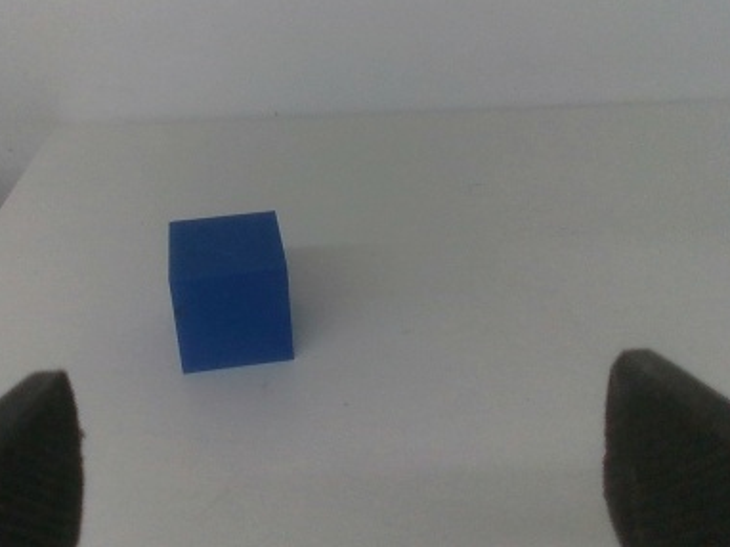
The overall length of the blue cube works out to 7 centimeters.
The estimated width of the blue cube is 5 centimeters.
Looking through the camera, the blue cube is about 37 centimeters away.
